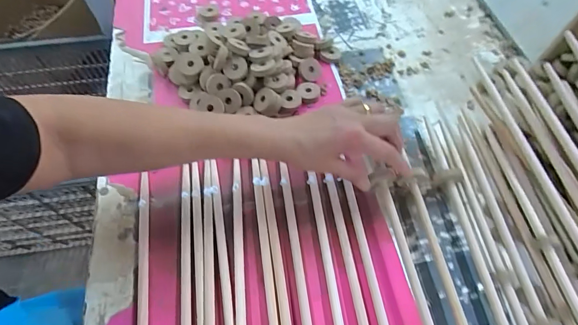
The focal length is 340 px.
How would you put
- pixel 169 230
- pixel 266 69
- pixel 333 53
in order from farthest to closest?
pixel 333 53
pixel 266 69
pixel 169 230

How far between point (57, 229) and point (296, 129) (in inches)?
34.24

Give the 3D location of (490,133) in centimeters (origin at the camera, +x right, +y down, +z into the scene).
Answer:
(28.1, -4.1, 47.1)

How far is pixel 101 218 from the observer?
41.0 cm

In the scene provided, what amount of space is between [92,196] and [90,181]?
7.6 cm

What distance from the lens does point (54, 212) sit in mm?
833

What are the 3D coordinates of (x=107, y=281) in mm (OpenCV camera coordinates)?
(-202, 132, 375)

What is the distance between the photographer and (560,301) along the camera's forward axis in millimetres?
356

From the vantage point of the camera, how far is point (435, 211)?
42.2 cm

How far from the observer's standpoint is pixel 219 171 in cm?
42.4

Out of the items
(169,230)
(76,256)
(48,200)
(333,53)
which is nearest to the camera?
(169,230)

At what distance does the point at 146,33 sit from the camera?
58.5 centimetres

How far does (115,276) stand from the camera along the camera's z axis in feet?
1.242

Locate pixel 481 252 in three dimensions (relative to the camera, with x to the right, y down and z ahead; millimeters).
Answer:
(225, 105, 395)

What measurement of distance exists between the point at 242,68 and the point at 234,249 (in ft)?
0.827

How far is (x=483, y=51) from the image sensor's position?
561mm

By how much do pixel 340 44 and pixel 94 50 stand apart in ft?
2.542

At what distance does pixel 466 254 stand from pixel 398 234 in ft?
0.271

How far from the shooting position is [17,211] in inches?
31.84

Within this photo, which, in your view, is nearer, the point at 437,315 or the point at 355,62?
the point at 437,315

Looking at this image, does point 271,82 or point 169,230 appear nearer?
point 169,230

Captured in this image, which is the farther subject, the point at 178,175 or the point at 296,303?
the point at 178,175

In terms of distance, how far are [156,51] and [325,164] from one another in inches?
14.18
